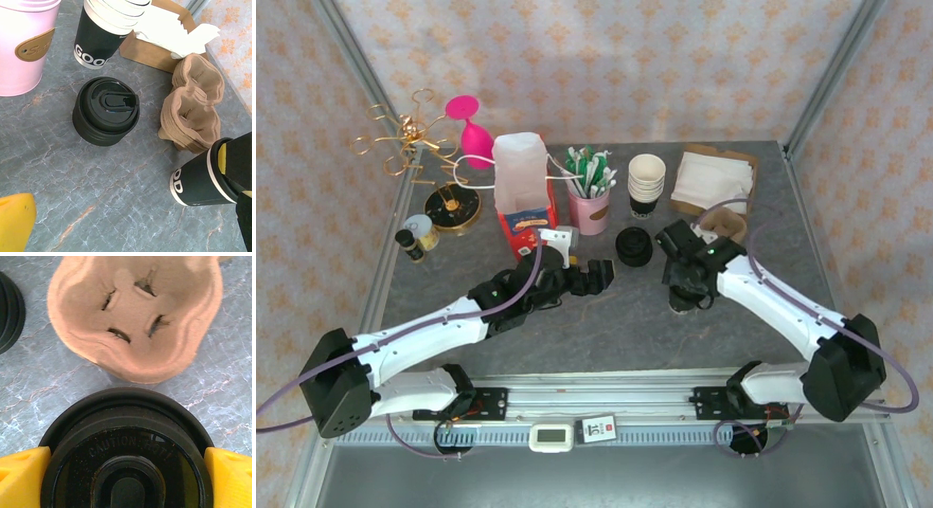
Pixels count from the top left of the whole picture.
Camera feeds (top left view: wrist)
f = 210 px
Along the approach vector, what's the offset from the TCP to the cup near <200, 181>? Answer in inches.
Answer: 5.8 in
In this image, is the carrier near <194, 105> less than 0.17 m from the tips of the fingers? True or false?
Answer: False
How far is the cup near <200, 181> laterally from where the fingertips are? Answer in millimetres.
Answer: 88 mm to the right
